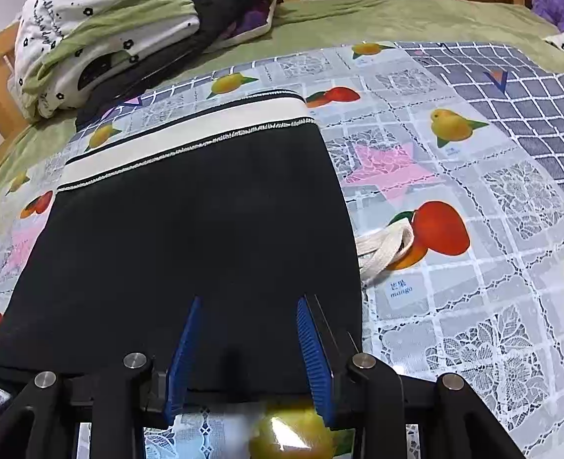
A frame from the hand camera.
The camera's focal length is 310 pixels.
Find the real distance, not the image one, between the white drawstring at x=384, y=249 and pixel x=25, y=57. Say it as you would aloud.
Answer:
Ninety-four centimetres
Locate the rolled white-and-green quilt with one point.
Answer:
x=99, y=21
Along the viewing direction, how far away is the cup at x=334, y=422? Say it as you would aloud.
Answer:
Cup not visible
Could you tell me how far apart pixel x=401, y=233 and pixel x=329, y=134 really are? Say it as you would aloud.
Answer:
Sixteen centimetres
Estimate how far from the lens the waistband at x=193, y=135 is. Say it as you would aloud.
Answer:
Twenty-six centimetres
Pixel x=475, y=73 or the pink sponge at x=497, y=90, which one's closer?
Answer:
Not in frame
